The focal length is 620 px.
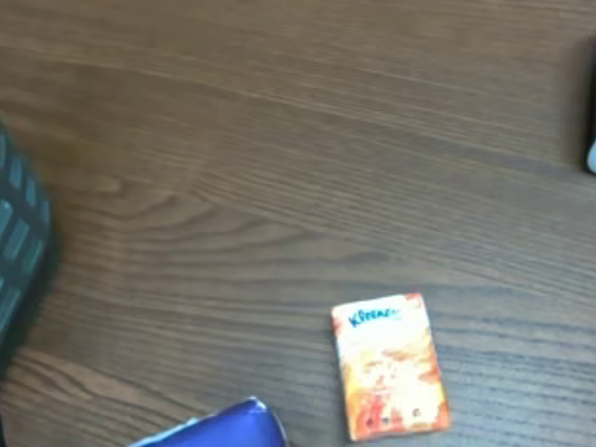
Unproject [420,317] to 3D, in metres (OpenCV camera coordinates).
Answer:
(0.069, 0.052, 0.348)

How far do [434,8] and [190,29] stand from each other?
0.188 meters

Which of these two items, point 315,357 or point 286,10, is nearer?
point 315,357

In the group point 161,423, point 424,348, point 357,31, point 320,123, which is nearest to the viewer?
point 424,348

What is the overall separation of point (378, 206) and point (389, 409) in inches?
5.34

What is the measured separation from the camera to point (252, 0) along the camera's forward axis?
0.488 m

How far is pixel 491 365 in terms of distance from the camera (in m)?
0.363

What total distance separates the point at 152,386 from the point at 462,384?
0.183 meters

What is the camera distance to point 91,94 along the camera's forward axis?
1.524 feet

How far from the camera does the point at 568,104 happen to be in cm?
42.8

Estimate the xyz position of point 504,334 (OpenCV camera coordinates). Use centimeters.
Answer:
(12.4, 6.6, 37.0)

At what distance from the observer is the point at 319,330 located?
38.0cm

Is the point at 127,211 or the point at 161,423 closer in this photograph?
the point at 161,423

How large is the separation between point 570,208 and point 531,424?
0.140 m

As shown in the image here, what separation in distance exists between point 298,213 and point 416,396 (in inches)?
5.59

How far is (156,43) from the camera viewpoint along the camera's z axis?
47.9 cm

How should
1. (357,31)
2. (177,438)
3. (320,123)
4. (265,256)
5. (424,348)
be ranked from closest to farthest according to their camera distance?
(177,438) < (424,348) < (265,256) < (320,123) < (357,31)

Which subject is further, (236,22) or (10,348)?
(236,22)

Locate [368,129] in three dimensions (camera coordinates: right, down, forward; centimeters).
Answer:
(5.0, -6.6, 43.3)

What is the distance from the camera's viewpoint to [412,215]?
404mm

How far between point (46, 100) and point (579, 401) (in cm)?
41.3

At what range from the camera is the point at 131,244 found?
413 millimetres

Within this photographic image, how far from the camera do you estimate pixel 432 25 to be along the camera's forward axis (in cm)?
46.5
